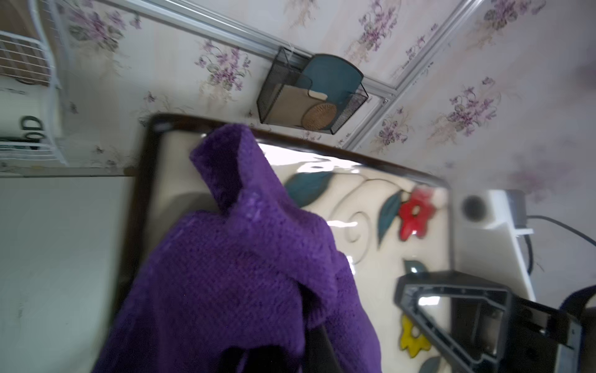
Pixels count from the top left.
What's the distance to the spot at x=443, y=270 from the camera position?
0.168 m
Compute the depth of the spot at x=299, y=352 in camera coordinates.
0.064 m
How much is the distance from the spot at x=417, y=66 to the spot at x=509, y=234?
0.680 m
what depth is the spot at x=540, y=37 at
0.483 m
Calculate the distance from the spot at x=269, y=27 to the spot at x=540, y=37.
0.625 m
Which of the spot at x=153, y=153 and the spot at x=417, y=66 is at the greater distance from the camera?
the spot at x=417, y=66
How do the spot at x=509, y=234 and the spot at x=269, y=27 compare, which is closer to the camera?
the spot at x=509, y=234
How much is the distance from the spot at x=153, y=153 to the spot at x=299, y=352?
0.084 m
